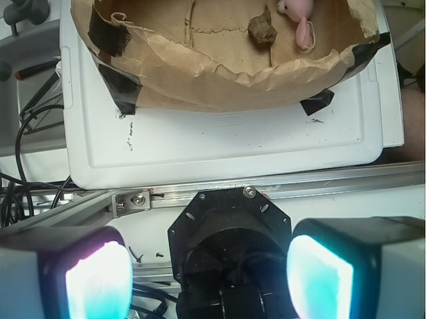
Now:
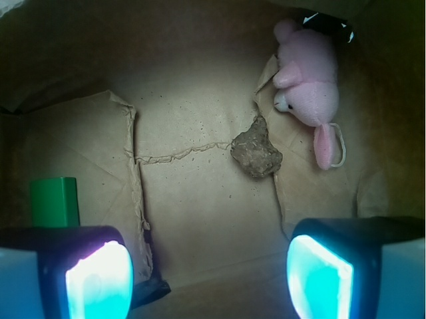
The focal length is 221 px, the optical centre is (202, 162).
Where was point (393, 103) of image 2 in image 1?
[341, 10]
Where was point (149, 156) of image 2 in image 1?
[198, 27]
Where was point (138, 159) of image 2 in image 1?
[191, 28]
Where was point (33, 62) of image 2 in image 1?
out of view
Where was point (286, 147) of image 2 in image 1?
[280, 36]
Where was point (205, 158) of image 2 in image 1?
[231, 35]
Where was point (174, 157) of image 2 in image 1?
[212, 31]
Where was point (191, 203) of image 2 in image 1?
[218, 59]
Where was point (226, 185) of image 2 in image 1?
[241, 53]
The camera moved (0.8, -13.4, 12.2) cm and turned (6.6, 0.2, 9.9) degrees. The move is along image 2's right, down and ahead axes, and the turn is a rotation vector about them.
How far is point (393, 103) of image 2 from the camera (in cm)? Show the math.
Same point in image 1: (341, 10)
Lens distortion: too large to triangulate
Estimated depth ≈ 12.7 cm
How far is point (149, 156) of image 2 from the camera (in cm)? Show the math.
Same point in image 1: (198, 27)
Lens distortion: too large to triangulate
Estimated depth ≈ 17.6 cm
